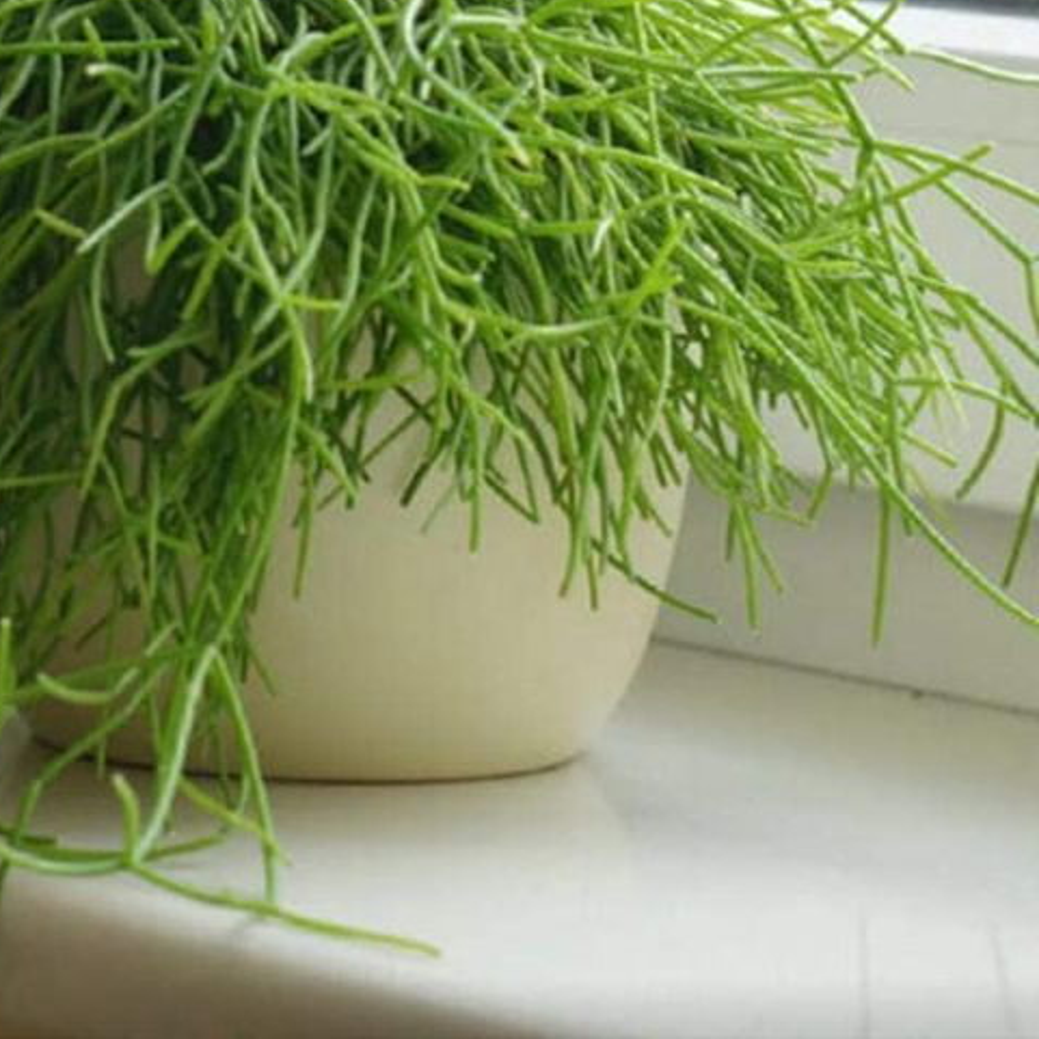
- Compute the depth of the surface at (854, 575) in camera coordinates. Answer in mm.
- 1212 millimeters.
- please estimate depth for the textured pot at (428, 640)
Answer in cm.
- 102.4 centimeters.
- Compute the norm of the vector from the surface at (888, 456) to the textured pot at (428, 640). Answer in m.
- 0.108 meters.
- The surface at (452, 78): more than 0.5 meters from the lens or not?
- Yep.
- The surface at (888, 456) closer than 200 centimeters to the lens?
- Yep.
